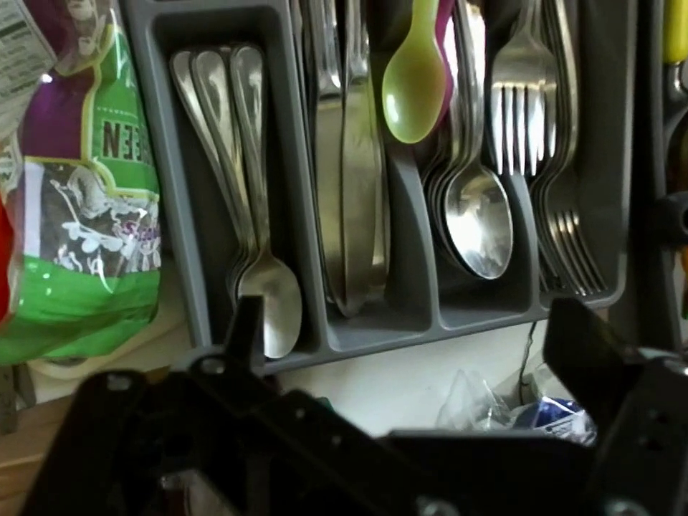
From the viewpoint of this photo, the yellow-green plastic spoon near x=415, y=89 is 283 millimeters away.
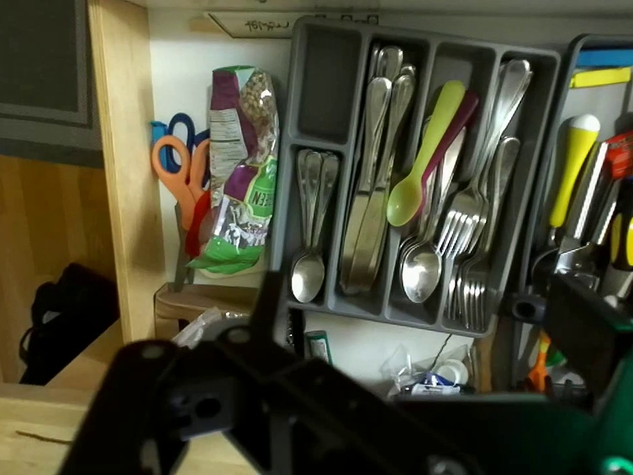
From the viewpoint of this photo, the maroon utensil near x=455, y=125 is 492 millimeters away.
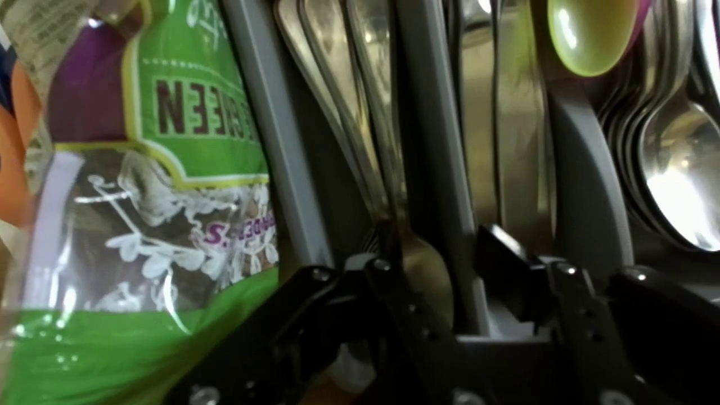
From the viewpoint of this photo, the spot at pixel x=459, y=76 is 172 millimeters away.
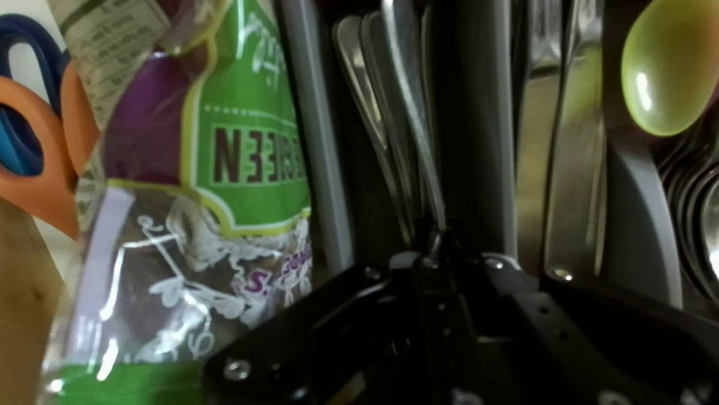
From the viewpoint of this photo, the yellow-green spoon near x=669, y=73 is 151 millimeters away.
